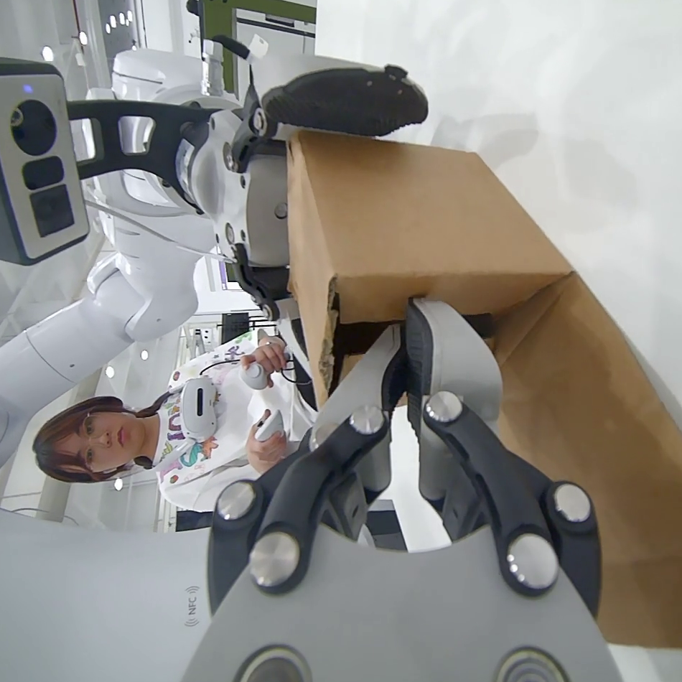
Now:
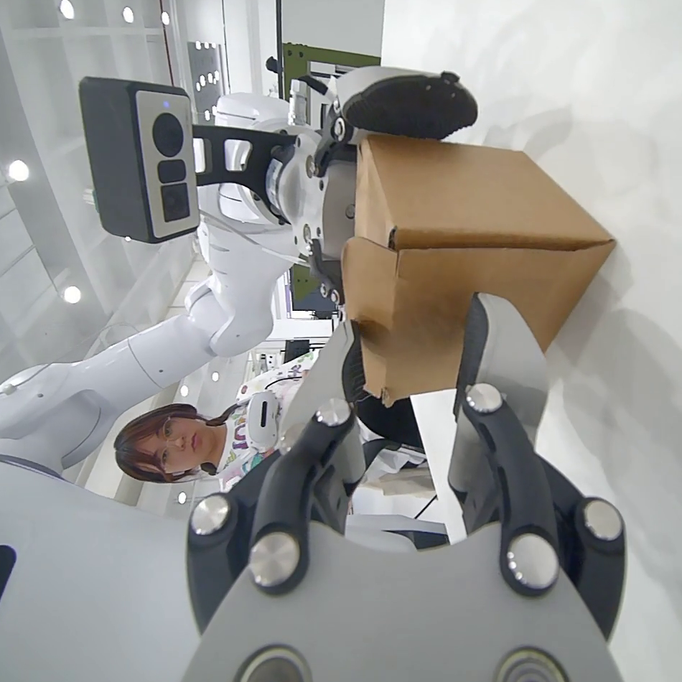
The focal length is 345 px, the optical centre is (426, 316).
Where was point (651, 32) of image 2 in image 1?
[635, 42]
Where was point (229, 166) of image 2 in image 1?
[127, 147]
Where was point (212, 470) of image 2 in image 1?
[147, 464]
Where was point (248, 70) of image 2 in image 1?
[166, 11]
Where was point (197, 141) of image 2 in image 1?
[83, 123]
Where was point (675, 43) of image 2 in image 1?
[664, 62]
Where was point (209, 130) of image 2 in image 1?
[97, 106]
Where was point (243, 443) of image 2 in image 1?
[179, 433]
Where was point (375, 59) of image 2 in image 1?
[311, 10]
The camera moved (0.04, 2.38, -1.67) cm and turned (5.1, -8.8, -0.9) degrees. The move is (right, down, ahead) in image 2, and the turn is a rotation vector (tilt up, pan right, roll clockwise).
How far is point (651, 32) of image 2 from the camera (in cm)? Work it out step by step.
In image 1: (635, 42)
Lens distortion: too large to triangulate
Depth by eye ≈ 10.1 cm
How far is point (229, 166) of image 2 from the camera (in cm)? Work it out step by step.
In image 1: (127, 147)
Lens distortion: too large to triangulate
Depth by eye ≈ 22.0 cm
